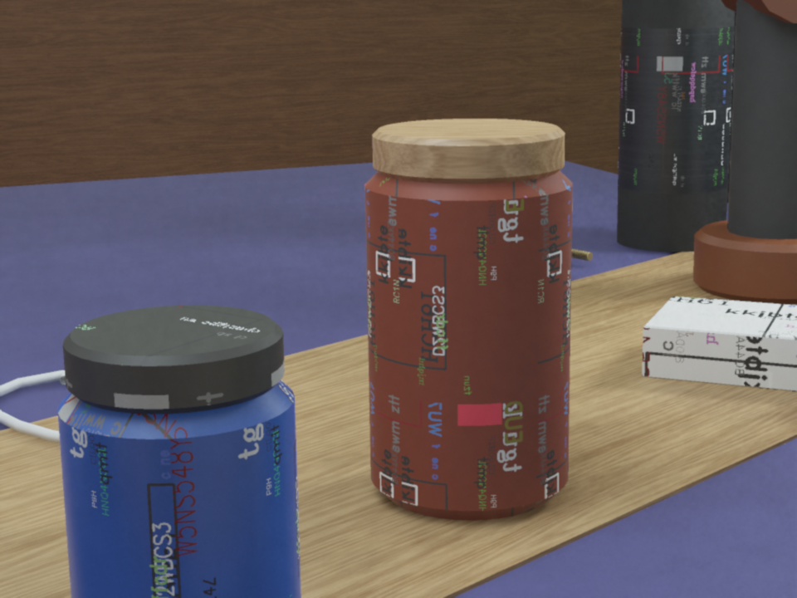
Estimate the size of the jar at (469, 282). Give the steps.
Physical size ≈ 14.5 cm
Endpoints: (469, 119), (469, 520)
Size in pixels = 520 − 119 = 401 px
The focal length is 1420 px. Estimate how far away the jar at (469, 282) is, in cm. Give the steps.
Distance = focal length × physical size ÷ size in pixels = 1420 × 14.5 ÷ 401 = 51.3 cm
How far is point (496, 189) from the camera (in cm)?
47.8
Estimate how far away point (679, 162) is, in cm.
95.4
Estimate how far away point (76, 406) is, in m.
0.365
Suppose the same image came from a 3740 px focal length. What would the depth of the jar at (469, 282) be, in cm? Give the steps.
Distance = focal length × physical size ÷ size in pixels = 3740 × 14.5 ÷ 401 = 135.2 cm
